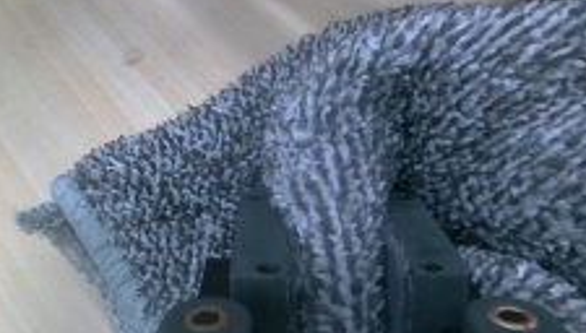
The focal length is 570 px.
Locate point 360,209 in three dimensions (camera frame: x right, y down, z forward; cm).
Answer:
(1.0, 0.7, 8.7)

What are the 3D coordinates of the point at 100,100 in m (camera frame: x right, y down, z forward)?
(-0.052, -0.018, 0.151)

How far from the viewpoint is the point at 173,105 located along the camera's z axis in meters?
0.146

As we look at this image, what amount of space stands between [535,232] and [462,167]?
0.050 feet

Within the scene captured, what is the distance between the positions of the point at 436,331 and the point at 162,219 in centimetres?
5.2

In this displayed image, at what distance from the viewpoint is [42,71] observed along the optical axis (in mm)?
160

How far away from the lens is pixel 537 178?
0.089 metres

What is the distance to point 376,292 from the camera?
83mm

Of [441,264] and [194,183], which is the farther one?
[194,183]

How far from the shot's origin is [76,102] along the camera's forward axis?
0.501ft

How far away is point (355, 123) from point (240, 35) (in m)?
0.070

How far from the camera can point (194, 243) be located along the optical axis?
0.100m

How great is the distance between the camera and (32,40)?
0.547ft

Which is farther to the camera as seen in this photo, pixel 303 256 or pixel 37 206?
pixel 37 206

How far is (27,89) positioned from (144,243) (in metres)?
0.084

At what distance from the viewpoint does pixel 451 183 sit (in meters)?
0.095

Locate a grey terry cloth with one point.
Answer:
[561,120]

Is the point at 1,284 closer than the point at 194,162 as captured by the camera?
No
